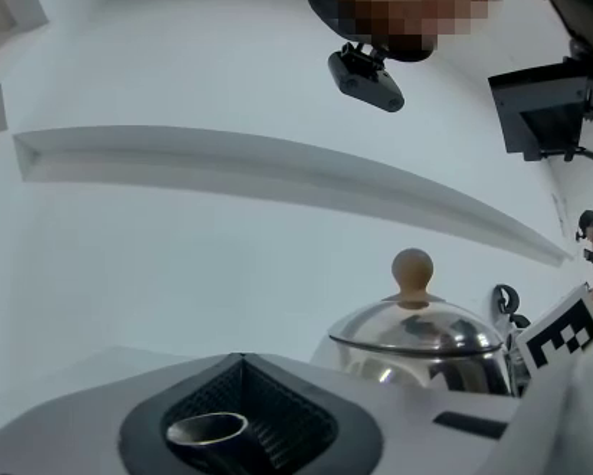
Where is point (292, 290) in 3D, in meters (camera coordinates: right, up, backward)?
(-0.009, -0.179, -0.737)

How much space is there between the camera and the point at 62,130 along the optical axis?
45.1 centimetres

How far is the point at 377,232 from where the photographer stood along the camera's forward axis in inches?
36.05

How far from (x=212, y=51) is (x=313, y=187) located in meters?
0.733

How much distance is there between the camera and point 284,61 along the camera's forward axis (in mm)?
826

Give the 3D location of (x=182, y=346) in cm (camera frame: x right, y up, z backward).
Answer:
(-34.7, -34.7, -57.1)

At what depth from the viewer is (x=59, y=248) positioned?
482 millimetres

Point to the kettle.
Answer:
[419,340]

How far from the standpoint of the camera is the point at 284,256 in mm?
755

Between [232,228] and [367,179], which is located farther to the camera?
[367,179]

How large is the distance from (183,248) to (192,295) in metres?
0.161

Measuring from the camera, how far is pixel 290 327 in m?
0.703

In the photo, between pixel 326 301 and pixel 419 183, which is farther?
pixel 419 183

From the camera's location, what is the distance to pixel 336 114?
81.2 cm

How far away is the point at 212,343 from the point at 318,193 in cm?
66.8

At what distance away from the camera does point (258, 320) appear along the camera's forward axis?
0.674 m

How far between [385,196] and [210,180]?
0.741 m
